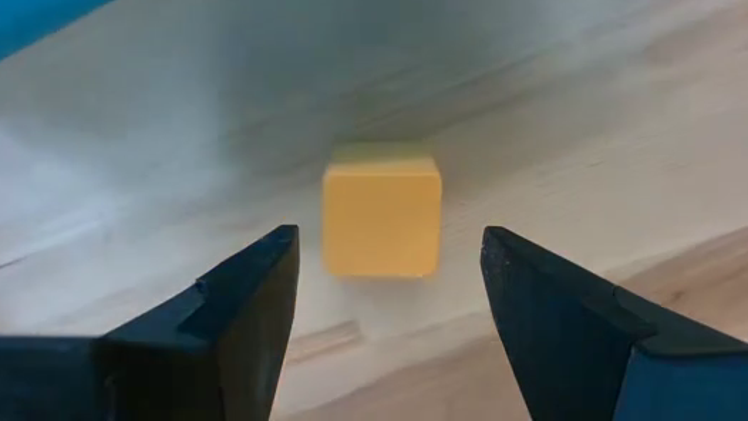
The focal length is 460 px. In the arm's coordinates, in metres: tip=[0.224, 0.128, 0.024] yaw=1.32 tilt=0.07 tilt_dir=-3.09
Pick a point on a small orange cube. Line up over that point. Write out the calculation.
Small orange cube: at (383, 214)
Spot straight below the gripper: (397, 233)
Gap right in the image ~ -0.004 m
Gap up in the image ~ 0.005 m
Image right, in the arm's axes = (cos(yaw), sin(yaw)) = (cos(1.32), sin(1.32)) = (0.248, 0.969)
Image up, in the arm's axes = (-sin(yaw), cos(yaw)) = (-0.969, 0.248)
Move = gap right * image right + gap up * image up = -0.004 * (0.248, 0.969) + 0.005 * (-0.969, 0.248) = (-0.006, -0.003) m
New position = tip + move = (0.224, 0.128) + (-0.006, -0.003) = (0.218, 0.125) m
Distance to move = sqrt((-0.006)**2 + (-0.003)**2) = 0.007 m
Lined up already (within 0.02 m)? 0.007 < 0.02, so yes
